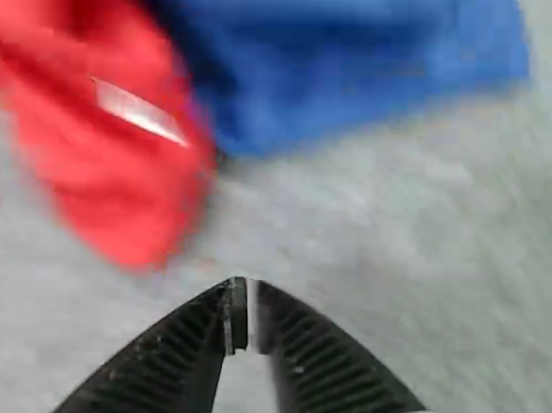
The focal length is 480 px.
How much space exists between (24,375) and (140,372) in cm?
10.9

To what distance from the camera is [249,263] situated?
17.5 cm

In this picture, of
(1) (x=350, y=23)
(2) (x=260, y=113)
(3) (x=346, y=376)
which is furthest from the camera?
(2) (x=260, y=113)

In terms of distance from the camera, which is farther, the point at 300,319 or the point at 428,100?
the point at 428,100

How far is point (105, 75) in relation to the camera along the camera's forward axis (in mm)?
142

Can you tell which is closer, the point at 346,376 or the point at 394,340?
the point at 346,376

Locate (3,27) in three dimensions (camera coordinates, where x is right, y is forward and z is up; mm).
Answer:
(-83, 145, 54)

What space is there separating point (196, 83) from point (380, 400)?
121 millimetres

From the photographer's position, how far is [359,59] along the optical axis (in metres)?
0.171

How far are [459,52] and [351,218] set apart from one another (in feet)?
0.226

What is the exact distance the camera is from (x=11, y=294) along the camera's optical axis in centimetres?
17.4

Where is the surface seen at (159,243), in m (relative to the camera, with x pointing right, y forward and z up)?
(-0.039, 0.161, -0.012)

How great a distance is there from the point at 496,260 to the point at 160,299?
122mm

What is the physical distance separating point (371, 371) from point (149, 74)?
102 mm

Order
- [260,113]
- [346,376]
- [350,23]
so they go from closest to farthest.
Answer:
1. [346,376]
2. [350,23]
3. [260,113]

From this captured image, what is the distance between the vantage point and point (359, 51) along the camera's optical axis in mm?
170

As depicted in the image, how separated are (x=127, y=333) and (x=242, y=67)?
0.104 meters

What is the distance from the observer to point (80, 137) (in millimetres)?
149

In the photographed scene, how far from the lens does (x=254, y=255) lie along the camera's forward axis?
6.90 inches

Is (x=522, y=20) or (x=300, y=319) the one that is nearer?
(x=300, y=319)

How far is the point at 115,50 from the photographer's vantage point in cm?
14.1

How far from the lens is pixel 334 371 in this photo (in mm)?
93

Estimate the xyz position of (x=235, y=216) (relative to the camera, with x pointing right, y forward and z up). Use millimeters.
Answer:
(-15, 176, -3)
